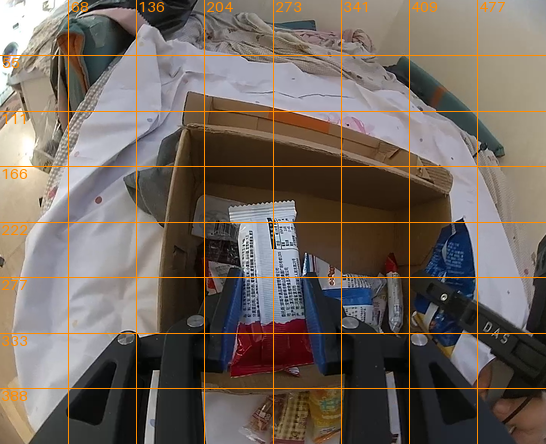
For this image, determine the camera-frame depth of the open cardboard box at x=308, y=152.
17.5 cm

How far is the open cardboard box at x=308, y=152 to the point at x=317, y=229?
11.6 cm

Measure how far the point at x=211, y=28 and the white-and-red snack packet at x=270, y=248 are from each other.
112.1 cm

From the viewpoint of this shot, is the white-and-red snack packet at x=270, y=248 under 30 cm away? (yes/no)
yes

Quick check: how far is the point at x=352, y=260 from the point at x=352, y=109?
50.0 cm

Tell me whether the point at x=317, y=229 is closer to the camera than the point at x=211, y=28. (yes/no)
yes

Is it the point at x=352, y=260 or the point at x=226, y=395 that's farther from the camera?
the point at x=352, y=260

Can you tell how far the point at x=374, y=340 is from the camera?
6.8 cm

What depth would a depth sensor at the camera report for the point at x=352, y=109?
58.9 cm

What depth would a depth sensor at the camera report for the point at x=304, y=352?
10.0 cm

